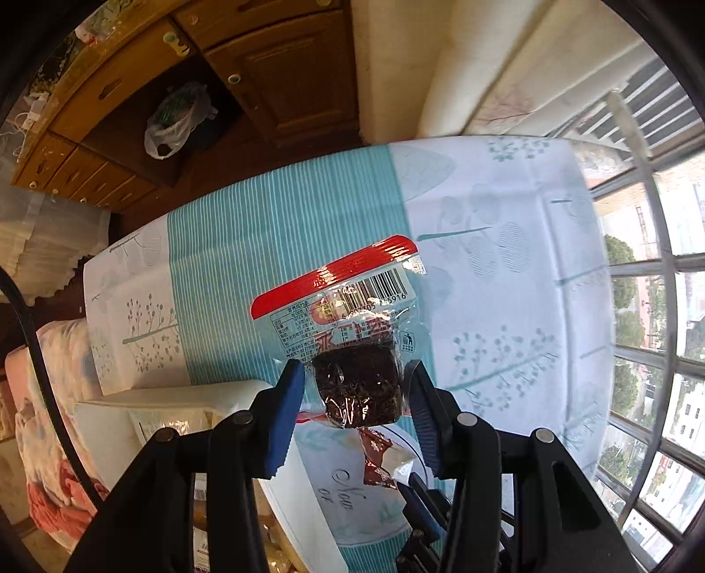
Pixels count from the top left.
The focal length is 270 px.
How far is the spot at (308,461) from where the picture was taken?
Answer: Depth: 0.222m.
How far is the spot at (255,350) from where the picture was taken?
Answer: Depth: 0.224m.
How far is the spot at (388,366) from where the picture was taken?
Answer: Depth: 0.120m.
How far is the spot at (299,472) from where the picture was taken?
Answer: Depth: 0.200m.
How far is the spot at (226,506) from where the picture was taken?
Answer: Depth: 0.045m.
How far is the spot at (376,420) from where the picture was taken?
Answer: Depth: 0.123m.
